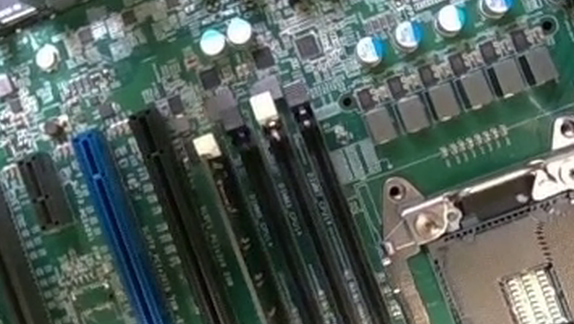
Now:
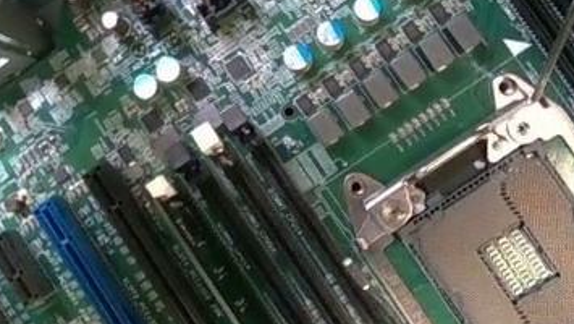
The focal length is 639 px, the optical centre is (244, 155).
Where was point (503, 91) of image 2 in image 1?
[563, 132]
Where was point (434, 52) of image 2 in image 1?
[505, 77]
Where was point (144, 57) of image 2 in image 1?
[216, 14]
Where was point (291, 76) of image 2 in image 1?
[358, 68]
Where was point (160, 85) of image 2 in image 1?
[227, 45]
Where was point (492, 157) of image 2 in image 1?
[536, 195]
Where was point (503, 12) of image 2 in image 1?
out of view
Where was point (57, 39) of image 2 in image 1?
out of view
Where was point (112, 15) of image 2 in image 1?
out of view
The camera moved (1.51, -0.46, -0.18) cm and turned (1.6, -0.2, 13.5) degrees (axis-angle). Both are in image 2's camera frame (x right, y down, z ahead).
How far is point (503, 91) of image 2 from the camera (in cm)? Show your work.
Match in image 1: (563, 132)
Lens distortion: small
Corrected for the turn = (563, 132) rotated by (-1.6, 0.2, -13.5) degrees = (553, 76)
Disparity in x = 553 - 503 = 50 px
Pixels from centre = 553 - 244 = 309 px
Depth = (focal length * move right - pixels from centre * move ahead) / disparity = (639 * 1.51 - 309 * (-0.18)) / 50 = (964.89 - (-55.62)) / 50 = 1020.51 / 50 = 20.4 cm
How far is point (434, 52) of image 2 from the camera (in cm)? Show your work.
Match in image 1: (505, 77)
Lens distortion: small
Corrected for the turn = (505, 77) rotated by (-1.6, 0.2, -13.5) degrees = (483, 36)
Disparity in x = 483 - 434 = 49 px
Pixels from centre = 483 - 244 = 239 px
Depth = (focal length * move right - pixels from centre * move ahead) / disparity = (639 * 1.51 - 239 * (-0.18)) / 49 = (964.89 - (-43.02)) / 49 = 1007.91 / 49 = 20.6 cm
